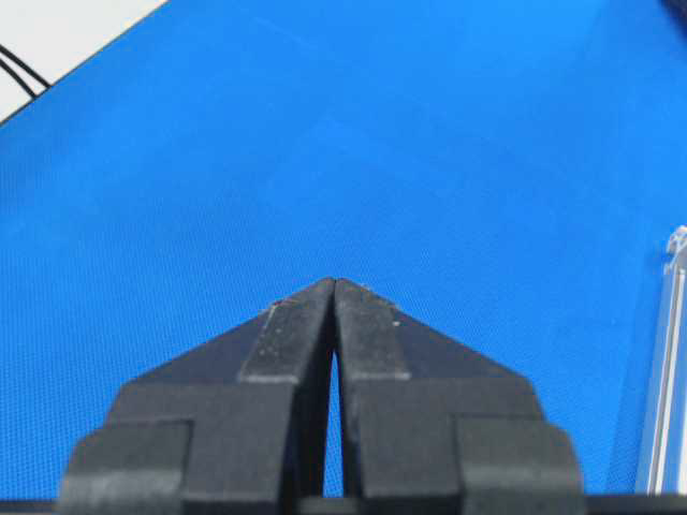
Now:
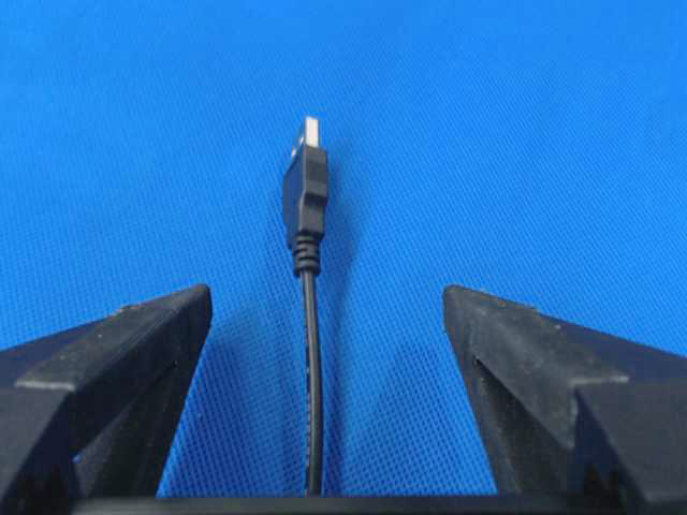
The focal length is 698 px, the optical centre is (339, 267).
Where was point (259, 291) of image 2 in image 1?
hidden
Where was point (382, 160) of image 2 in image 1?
hidden
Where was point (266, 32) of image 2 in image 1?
[272, 225]
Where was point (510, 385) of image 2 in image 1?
on the gripper
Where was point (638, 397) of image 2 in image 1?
on the gripper
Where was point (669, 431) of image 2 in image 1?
on the gripper
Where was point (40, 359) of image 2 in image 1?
on the gripper
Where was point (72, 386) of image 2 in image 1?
on the gripper
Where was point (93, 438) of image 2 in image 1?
on the gripper
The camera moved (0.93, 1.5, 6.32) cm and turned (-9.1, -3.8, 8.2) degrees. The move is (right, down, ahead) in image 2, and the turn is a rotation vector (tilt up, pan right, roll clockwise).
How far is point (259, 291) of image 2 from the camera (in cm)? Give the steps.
Same point in image 1: hidden, so can't triangulate
Depth ≈ 18.1 cm
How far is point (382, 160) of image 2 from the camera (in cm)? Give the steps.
Same point in image 1: hidden, so can't triangulate
Depth ≈ 20.4 cm
